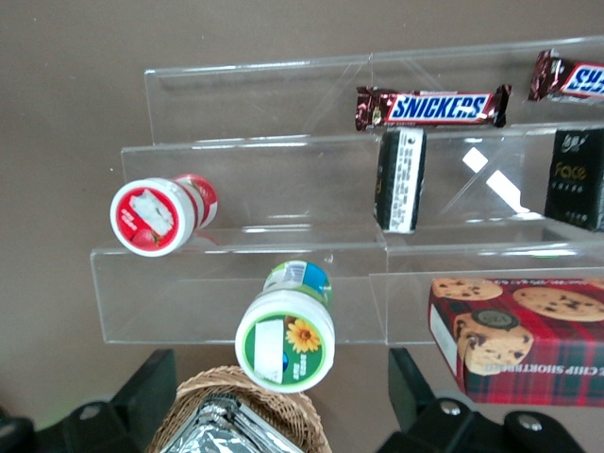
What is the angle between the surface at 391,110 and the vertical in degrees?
75 degrees.
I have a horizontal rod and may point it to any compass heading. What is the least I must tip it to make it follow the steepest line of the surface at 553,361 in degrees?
4 degrees.
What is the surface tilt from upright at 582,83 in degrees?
72 degrees.
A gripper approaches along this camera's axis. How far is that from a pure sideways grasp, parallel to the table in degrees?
78 degrees.
